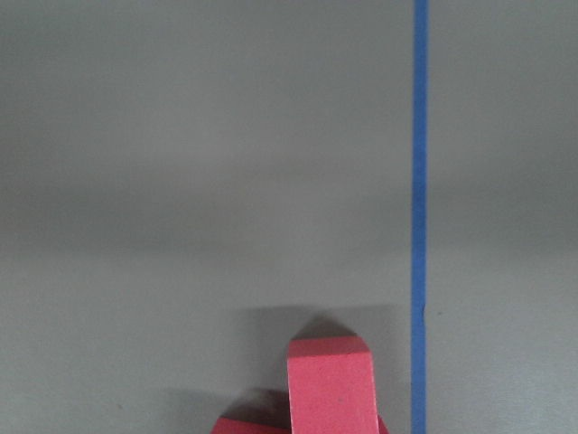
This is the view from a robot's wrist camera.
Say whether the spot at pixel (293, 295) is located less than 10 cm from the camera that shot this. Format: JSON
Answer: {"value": false}
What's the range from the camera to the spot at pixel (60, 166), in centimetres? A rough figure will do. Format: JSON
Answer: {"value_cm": 31}
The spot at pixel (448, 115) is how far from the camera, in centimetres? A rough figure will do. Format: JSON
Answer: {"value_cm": 30}
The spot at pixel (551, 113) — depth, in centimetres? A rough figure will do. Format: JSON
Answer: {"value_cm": 30}
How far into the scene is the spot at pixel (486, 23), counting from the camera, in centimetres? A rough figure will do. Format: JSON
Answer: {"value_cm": 31}
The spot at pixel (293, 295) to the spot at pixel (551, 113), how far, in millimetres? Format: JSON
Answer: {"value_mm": 225}
